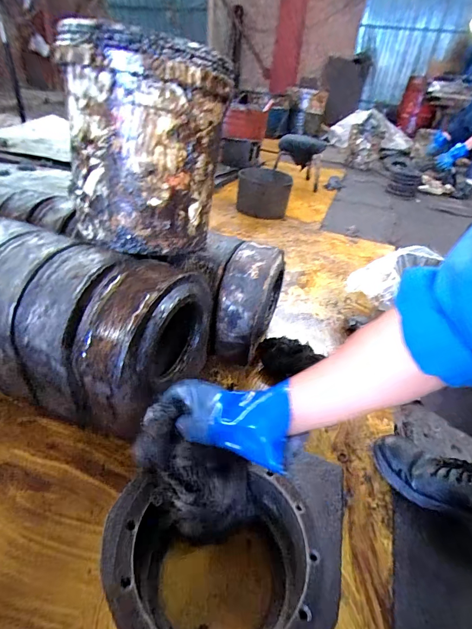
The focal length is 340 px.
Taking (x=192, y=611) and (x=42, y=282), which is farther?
(x=42, y=282)

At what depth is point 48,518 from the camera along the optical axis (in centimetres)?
53.8

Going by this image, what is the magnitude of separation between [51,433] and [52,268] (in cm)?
31.5

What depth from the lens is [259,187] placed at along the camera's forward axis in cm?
173.4

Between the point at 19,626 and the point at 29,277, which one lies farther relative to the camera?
the point at 29,277

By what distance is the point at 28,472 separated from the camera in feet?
1.943

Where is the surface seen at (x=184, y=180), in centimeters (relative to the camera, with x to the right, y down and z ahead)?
(-9.3, -24.3, 62.4)

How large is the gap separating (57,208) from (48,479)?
2.180ft

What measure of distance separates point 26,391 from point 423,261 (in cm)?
111.2

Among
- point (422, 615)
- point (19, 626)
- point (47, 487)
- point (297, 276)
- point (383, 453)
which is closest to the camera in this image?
point (19, 626)

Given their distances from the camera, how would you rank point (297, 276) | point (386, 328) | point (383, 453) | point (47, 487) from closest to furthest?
point (386, 328) → point (47, 487) → point (383, 453) → point (297, 276)

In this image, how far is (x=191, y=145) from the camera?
23.29 inches

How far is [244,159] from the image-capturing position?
2.682m

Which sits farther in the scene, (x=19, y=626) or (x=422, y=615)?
(x=422, y=615)

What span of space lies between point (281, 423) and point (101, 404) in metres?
0.346

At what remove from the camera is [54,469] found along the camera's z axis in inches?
23.64

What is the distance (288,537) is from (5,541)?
0.418 m

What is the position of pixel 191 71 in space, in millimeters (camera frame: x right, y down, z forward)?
(-69, -372, 525)

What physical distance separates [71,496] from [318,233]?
1504mm

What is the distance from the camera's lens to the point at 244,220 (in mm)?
1730

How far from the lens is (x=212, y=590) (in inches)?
18.36

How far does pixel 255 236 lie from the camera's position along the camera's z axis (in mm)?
1578

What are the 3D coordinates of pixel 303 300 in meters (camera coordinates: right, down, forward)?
(0.225, -0.046, 1.141)
